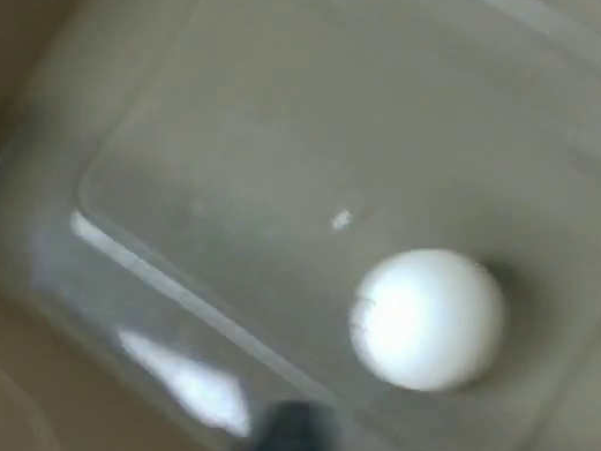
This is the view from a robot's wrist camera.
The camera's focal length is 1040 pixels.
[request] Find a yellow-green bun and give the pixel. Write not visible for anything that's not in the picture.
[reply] not visible
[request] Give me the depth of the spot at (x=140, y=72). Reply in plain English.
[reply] In camera coordinates, the spot at (x=140, y=72) has a depth of 0.387 metres.
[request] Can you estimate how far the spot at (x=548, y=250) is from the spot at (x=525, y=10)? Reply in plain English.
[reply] The 3D distance between the spot at (x=525, y=10) and the spot at (x=548, y=250) comes to 0.083 metres.
